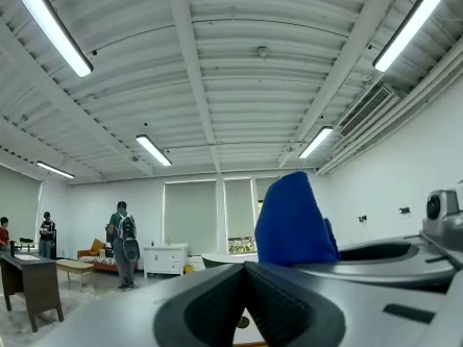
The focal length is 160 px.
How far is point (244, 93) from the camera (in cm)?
202.0
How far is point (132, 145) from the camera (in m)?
2.778
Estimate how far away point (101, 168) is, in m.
3.434
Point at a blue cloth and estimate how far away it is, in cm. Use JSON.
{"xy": [293, 233], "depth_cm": 10.4}
